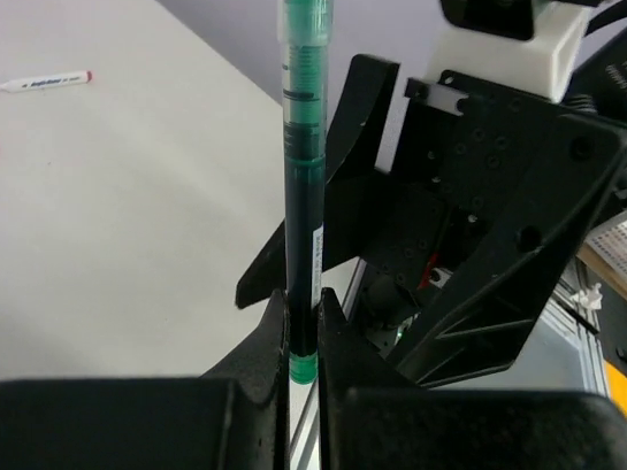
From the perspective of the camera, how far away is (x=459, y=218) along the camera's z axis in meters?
0.204

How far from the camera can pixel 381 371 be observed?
8.2 cm

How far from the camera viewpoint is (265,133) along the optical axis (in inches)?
26.35

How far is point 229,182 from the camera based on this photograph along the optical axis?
57.4 centimetres

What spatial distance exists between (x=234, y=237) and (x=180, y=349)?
155 mm

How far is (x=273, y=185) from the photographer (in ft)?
2.029

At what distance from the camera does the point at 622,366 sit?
2.844 metres

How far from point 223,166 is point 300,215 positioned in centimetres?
49.2

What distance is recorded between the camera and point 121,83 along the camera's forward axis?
55.6 centimetres

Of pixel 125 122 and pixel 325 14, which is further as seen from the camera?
pixel 125 122

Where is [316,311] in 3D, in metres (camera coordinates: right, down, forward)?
(0.001, 0.021, 0.124)

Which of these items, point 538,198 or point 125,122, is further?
point 125,122

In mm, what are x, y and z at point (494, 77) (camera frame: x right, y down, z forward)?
(70, -62, 177)

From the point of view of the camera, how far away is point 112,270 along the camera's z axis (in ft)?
1.381

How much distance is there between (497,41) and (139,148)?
440 millimetres

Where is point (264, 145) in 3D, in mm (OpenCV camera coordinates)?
(-72, -129, 654)

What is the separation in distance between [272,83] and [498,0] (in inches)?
26.29

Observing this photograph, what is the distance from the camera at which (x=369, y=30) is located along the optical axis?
685mm

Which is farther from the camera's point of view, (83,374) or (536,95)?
(83,374)

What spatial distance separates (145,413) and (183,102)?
621mm

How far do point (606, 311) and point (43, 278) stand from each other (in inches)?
143.12

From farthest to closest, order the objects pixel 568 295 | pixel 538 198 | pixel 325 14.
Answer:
pixel 568 295, pixel 538 198, pixel 325 14

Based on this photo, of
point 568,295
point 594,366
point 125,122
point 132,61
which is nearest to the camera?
point 125,122
